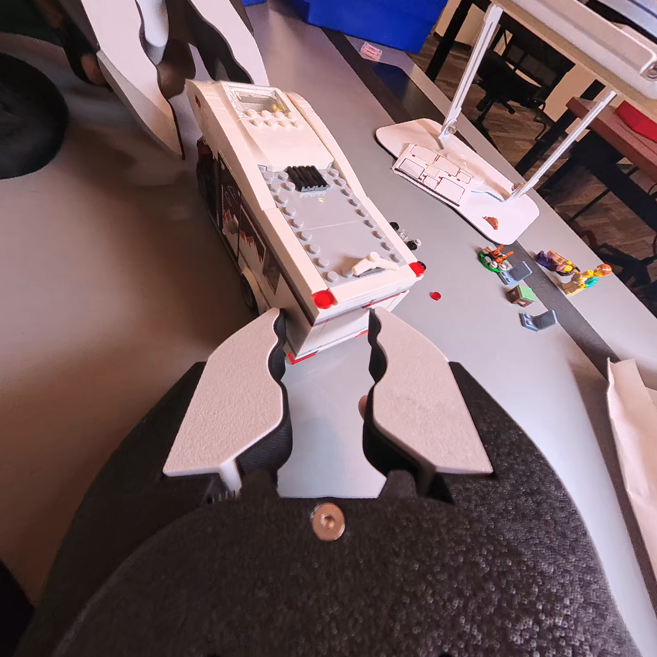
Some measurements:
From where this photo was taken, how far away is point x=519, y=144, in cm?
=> 285.9 centimetres
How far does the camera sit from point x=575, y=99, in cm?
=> 115.5 centimetres
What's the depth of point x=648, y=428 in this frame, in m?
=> 0.219 metres
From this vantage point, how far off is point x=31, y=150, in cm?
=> 18.1 centimetres
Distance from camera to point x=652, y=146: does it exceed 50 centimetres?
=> yes
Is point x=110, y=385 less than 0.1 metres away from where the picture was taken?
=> no
